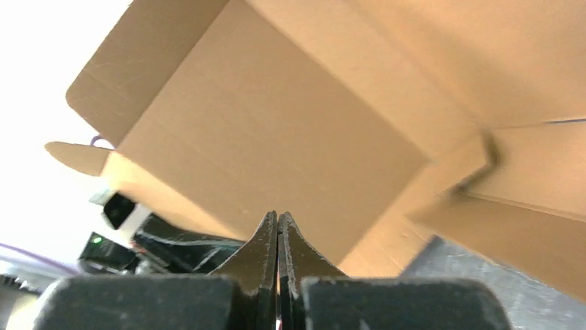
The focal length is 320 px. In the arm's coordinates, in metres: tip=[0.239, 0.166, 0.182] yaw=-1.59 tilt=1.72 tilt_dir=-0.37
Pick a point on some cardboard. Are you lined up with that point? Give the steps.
Cardboard: pixel (335, 112)
Where the gripper would land if lowered straight down: (566, 321)
Error right in the image: about 0.012 m (measured in the arm's xy plane; from this camera angle, the point appears left of the landing spot)
Error up in the image: about 0.198 m
Image right, in the arm's axes = (cos(yaw), sin(yaw)) = (cos(-1.59), sin(-1.59)) = (-0.019, -1.000)
Image up, in the arm's axes = (-sin(yaw), cos(yaw)) = (1.000, -0.019)
Move = error right * image right + error up * image up = 0.012 * (-0.019, -1.000) + 0.198 * (1.000, -0.019) = (0.198, -0.016) m
Target = tip + move = (0.239, 0.166) + (0.198, -0.016) = (0.437, 0.150) m
Distance to move = sqrt(0.198^2 + (-0.016)^2) = 0.199 m
Lined up (within 0.02 m)? 0.199 >= 0.02, so no
